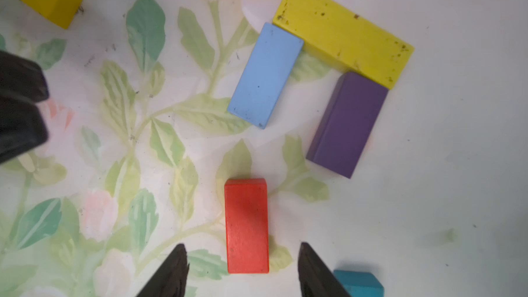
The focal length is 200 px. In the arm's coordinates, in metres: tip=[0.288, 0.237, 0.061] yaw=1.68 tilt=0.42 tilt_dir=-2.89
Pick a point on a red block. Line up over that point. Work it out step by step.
Red block: pixel (247, 225)
Going straight down, the gripper lands at: (246, 215)
Gap right in the picture ≈ 0.001 m
Gap up in the picture ≈ -0.007 m
Picture right, in the arm's axes = (cos(yaw), sin(yaw)) = (cos(1.68), sin(1.68)) = (-0.109, 0.994)
Picture up, in the arm's axes = (-sin(yaw), cos(yaw)) = (-0.994, -0.109)
Move = gap right * picture right + gap up * picture up = 0.001 * (-0.109, 0.994) + (-0.007) * (-0.994, -0.109) = (0.007, 0.002) m
Target = tip + move = (0.288, 0.237) + (0.007, 0.002) = (0.295, 0.239) m
Distance to move = sqrt(0.007^2 + 0.002^2) = 0.007 m
Lined up before moving (within 0.02 m)? 0.007 < 0.02, so yes
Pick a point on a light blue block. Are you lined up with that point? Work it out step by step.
Light blue block: pixel (265, 75)
Going straight down, the gripper lands at: (246, 215)
Gap right in the picture ≈ 0.011 m
Gap up in the picture ≈ 0.086 m
Picture right, in the arm's axes = (cos(yaw), sin(yaw)) = (cos(1.68), sin(1.68)) = (-0.109, 0.994)
Picture up, in the arm's axes = (-sin(yaw), cos(yaw)) = (-0.994, -0.109)
Move = gap right * picture right + gap up * picture up = 0.011 * (-0.109, 0.994) + 0.086 * (-0.994, -0.109) = (-0.087, 0.002) m
Target = tip + move = (0.288, 0.237) + (-0.087, 0.002) = (0.201, 0.239) m
Distance to move = sqrt((-0.087)^2 + 0.002^2) = 0.087 m
Lined up (within 0.02 m)? 0.087 >= 0.02, so no
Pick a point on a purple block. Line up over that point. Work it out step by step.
Purple block: pixel (347, 125)
Going straight down, the gripper lands at: (246, 215)
Gap right in the picture ≈ 0.066 m
Gap up in the picture ≈ 0.056 m
Picture right, in the arm's axes = (cos(yaw), sin(yaw)) = (cos(1.68), sin(1.68)) = (-0.109, 0.994)
Picture up, in the arm's axes = (-sin(yaw), cos(yaw)) = (-0.994, -0.109)
Move = gap right * picture right + gap up * picture up = 0.066 * (-0.109, 0.994) + 0.056 * (-0.994, -0.109) = (-0.063, 0.060) m
Target = tip + move = (0.288, 0.237) + (-0.063, 0.060) = (0.225, 0.297) m
Distance to move = sqrt((-0.063)^2 + 0.060^2) = 0.087 m
Lined up before moving (within 0.02 m)? 0.087 >= 0.02, so no
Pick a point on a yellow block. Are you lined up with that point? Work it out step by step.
Yellow block: pixel (343, 33)
Going straight down, the gripper lands at: (246, 215)
Gap right in the picture ≈ 0.060 m
Gap up in the picture ≈ 0.111 m
Picture right, in the arm's axes = (cos(yaw), sin(yaw)) = (cos(1.68), sin(1.68)) = (-0.109, 0.994)
Picture up, in the arm's axes = (-sin(yaw), cos(yaw)) = (-0.994, -0.109)
Move = gap right * picture right + gap up * picture up = 0.060 * (-0.109, 0.994) + 0.111 * (-0.994, -0.109) = (-0.117, 0.048) m
Target = tip + move = (0.288, 0.237) + (-0.117, 0.048) = (0.171, 0.285) m
Distance to move = sqrt((-0.117)^2 + 0.048^2) = 0.126 m
Lined up (within 0.02 m)? 0.126 >= 0.02, so no
